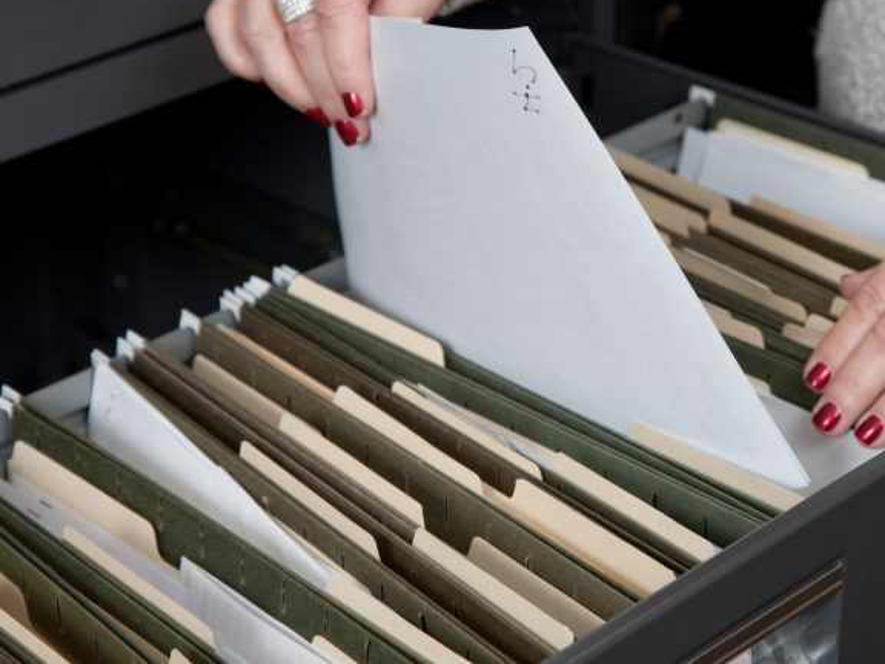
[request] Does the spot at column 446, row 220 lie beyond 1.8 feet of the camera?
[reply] Yep.
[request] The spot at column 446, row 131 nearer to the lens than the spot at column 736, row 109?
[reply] Yep.
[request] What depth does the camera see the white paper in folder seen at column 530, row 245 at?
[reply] 3.9 feet.
